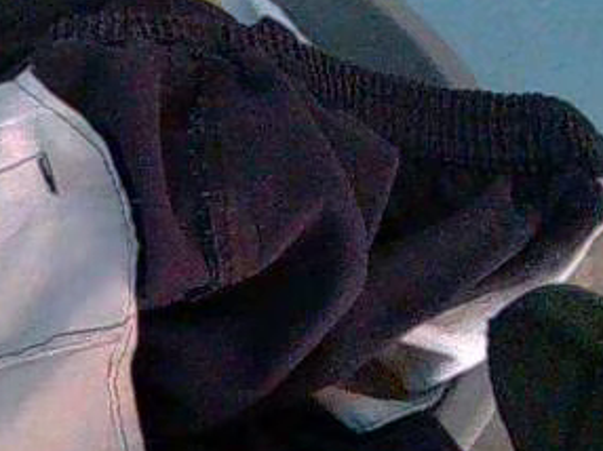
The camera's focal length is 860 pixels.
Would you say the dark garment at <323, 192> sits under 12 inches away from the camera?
yes
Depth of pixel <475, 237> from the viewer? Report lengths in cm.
~25.4 centimeters
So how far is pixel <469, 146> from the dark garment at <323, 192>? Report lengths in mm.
~84 millimeters
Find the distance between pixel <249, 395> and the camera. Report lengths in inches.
~8.7 inches
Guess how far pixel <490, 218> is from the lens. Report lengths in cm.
~26.0 centimeters
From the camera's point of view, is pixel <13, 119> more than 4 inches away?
yes
